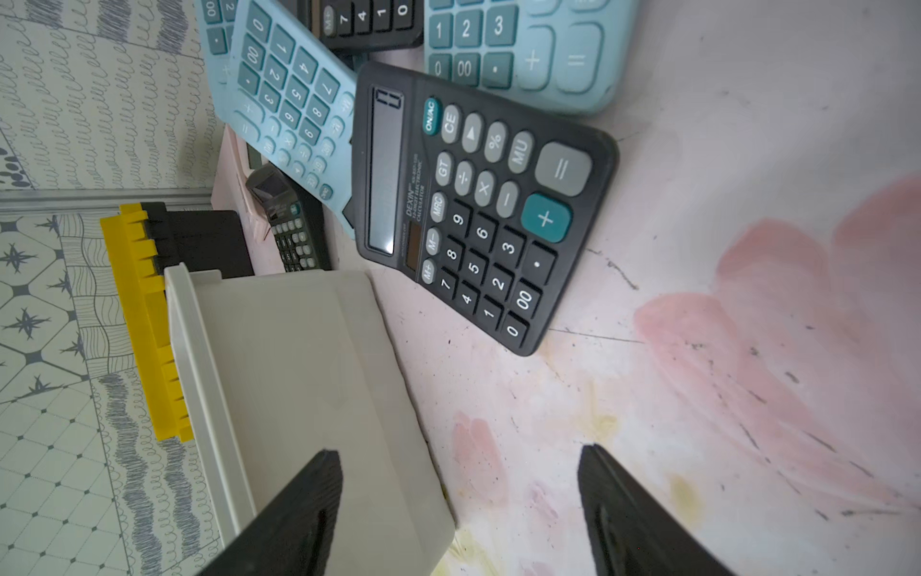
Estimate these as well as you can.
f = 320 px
The white storage box seen at [292, 378] lands on which side, right or left, if the image is flipped top-to-bottom?
a: right b: left
b: left
If fog creeps into the image from the bottom edge, which of the light blue calculator seen at [542, 53] or the black calculator seen at [481, 178] is swallowed first?
a: the light blue calculator b: the black calculator
b: the black calculator
